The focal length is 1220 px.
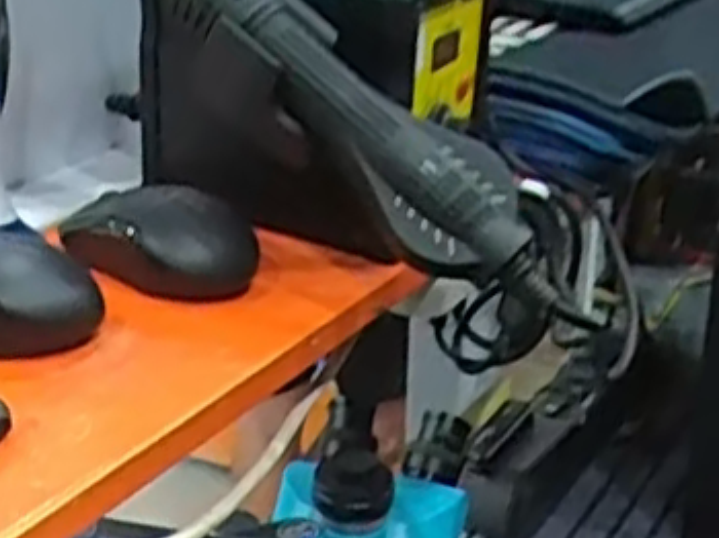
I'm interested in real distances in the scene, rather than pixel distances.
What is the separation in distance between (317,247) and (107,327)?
0.133 meters

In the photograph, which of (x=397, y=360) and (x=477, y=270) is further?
(x=397, y=360)

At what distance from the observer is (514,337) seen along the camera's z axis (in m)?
0.734

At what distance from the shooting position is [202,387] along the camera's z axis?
1.577ft

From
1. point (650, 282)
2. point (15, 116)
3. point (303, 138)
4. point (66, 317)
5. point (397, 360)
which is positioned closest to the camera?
point (66, 317)

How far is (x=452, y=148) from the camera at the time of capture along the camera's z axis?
1.753 ft

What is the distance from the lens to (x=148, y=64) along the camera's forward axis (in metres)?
0.647

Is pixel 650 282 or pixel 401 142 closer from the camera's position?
pixel 401 142

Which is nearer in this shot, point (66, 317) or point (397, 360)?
point (66, 317)

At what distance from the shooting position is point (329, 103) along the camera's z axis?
0.543 m

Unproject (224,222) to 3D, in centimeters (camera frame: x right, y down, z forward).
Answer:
(-6.2, -2.1, 56.2)

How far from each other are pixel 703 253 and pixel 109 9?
133.6 cm

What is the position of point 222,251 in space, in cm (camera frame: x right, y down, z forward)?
(-6.2, -0.8, 55.3)

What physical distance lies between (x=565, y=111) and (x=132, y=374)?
389mm

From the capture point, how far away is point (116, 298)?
0.542 metres

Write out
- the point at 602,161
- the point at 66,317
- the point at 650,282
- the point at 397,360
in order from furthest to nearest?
the point at 650,282 → the point at 397,360 → the point at 602,161 → the point at 66,317

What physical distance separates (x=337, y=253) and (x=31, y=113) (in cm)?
21.0

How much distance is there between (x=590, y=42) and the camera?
3.197ft

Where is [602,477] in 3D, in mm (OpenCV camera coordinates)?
(286, 246, 1456)

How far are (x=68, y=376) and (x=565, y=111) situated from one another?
409mm

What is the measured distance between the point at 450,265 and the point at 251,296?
9.9cm

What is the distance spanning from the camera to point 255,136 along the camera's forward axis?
57.0 centimetres

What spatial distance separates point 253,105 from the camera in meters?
0.558
